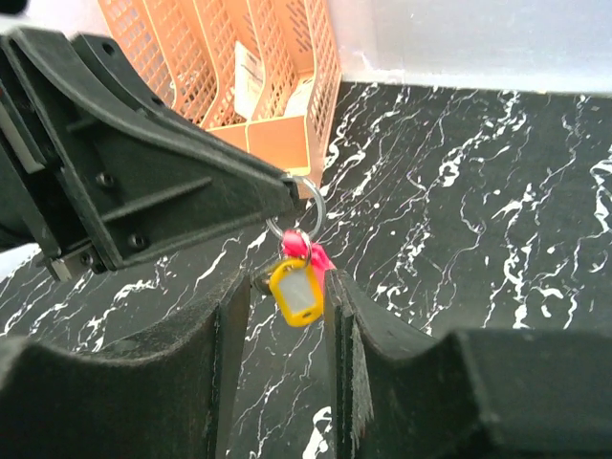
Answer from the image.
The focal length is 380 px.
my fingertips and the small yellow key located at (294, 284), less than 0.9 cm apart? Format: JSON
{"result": false}
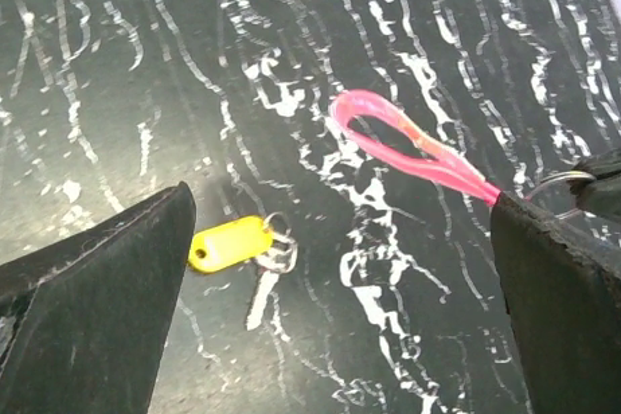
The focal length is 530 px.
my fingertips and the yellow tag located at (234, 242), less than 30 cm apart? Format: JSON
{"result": true}
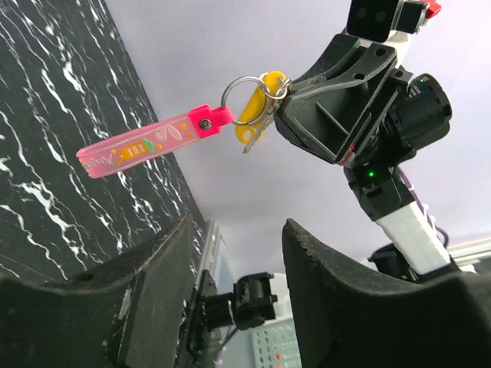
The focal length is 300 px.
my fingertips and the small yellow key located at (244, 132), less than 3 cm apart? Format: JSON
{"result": false}
